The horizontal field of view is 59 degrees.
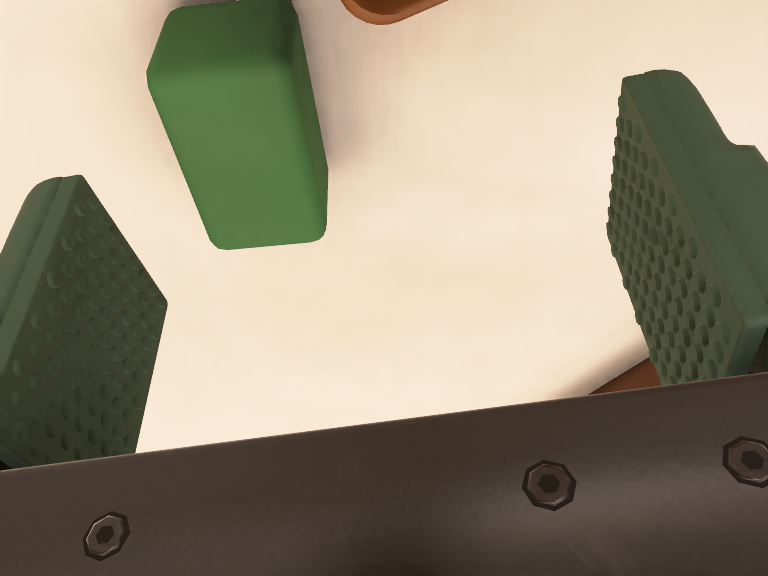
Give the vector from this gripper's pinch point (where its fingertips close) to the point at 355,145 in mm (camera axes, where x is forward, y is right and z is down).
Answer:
(112, -6, -35)

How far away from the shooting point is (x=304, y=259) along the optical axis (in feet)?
0.937

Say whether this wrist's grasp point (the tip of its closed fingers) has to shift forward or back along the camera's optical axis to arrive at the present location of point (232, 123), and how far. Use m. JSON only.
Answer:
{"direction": "forward", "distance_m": 0.056}

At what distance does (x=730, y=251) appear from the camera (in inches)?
3.30

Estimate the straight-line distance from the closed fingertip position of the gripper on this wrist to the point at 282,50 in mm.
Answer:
71

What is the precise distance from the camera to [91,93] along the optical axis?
223 mm

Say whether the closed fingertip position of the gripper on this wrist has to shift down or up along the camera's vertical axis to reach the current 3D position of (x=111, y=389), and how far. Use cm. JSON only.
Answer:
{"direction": "down", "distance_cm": 3.4}

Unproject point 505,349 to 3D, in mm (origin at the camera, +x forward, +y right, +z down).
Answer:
(340, 61, 31)

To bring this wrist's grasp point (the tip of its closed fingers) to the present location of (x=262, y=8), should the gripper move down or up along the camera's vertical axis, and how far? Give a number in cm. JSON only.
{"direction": "up", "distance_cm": 6.3}

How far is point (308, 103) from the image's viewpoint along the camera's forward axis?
0.672 feet

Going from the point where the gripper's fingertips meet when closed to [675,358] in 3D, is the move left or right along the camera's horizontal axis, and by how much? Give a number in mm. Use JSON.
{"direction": "right", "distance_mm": 50}

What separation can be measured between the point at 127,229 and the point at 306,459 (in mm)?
226

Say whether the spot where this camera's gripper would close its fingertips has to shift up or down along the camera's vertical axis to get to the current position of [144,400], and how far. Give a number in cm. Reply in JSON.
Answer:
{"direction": "down", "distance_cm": 3.8}

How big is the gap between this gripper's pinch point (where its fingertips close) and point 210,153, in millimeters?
81

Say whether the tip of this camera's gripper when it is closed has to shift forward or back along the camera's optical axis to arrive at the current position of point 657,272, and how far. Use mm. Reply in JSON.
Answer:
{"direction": "back", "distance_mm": 23}

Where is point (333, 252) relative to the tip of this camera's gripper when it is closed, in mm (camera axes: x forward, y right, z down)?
(153, -17, 1)

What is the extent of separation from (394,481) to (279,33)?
0.150m

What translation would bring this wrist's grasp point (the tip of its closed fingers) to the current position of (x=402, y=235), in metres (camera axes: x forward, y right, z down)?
(0.147, 0.012, -0.006)

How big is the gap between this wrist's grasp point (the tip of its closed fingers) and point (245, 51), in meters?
0.073

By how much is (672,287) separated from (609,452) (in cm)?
4.7
